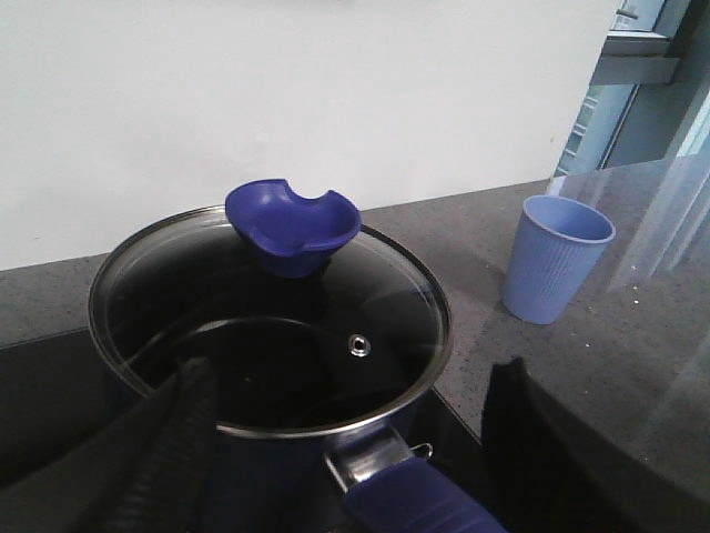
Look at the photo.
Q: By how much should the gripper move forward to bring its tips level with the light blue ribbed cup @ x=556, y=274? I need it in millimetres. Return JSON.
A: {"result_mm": 348}
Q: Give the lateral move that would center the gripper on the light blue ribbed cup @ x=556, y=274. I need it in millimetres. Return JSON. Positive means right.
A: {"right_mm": 183}
